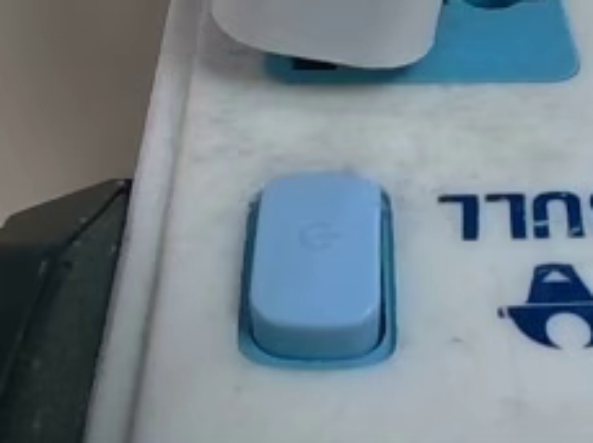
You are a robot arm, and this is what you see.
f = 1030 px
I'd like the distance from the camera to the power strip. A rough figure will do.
8 cm.
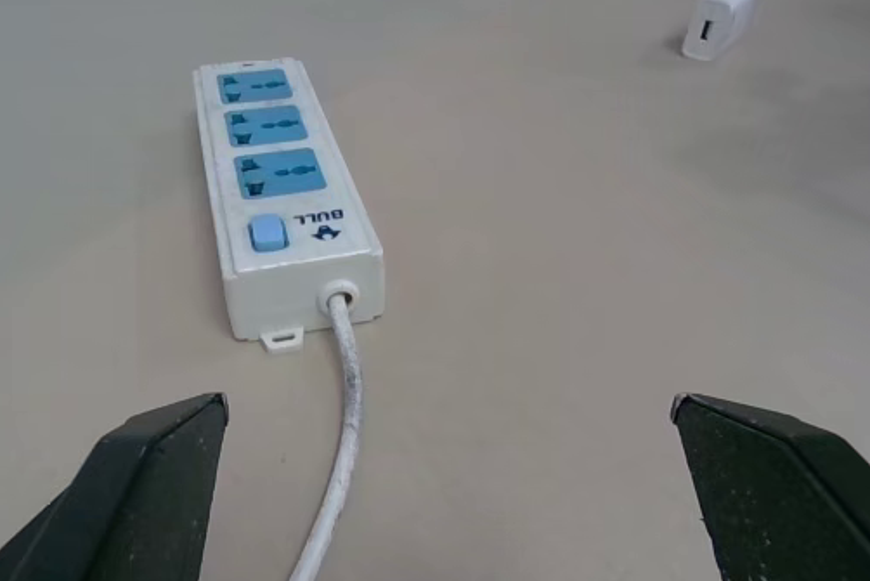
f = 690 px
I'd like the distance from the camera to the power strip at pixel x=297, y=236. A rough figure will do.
23 cm.
